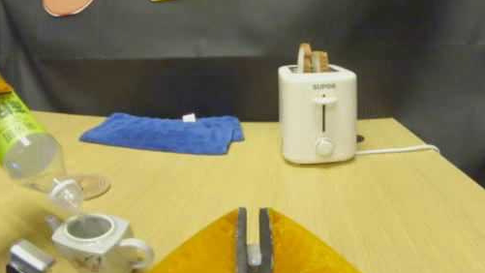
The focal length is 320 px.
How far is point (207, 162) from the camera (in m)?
0.55
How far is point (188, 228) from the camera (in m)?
0.33
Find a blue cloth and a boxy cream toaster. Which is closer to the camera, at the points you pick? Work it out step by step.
Blue cloth: pixel (203, 136), depth ≈ 67.1 cm
Boxy cream toaster: pixel (316, 93), depth ≈ 49.1 cm
Comparison: 49.1 < 67.1
Closer: boxy cream toaster
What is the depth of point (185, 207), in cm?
38.5
